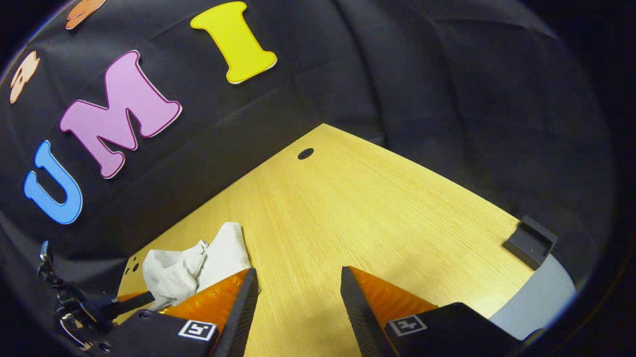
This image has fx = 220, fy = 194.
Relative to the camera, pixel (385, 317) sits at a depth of 7.9 centimeters.
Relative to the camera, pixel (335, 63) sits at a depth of 64.6 centimeters.
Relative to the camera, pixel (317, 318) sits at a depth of 24.0 centimeters.
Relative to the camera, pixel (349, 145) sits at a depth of 58.6 centimeters.
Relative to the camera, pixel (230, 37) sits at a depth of 45.5 centimeters.
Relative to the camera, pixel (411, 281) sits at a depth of 23.0 centimeters.
